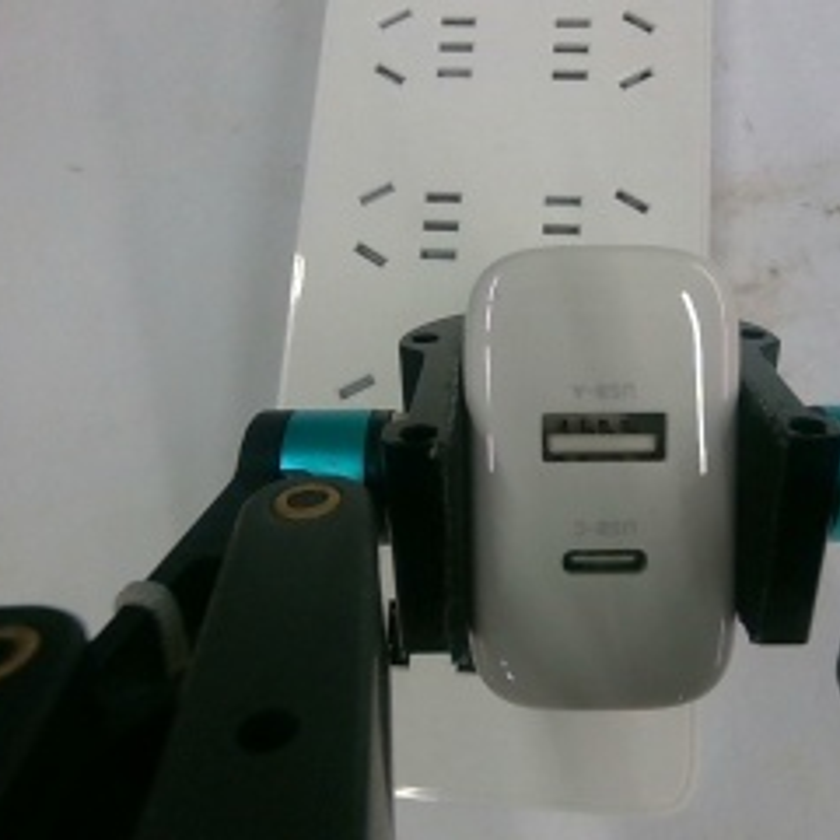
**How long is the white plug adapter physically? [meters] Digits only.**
0.057

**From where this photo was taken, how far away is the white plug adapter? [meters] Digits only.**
0.094

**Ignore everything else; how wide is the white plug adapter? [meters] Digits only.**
0.032

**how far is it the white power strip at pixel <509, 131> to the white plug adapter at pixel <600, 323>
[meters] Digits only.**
0.085

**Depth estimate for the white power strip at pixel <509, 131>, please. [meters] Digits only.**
0.162

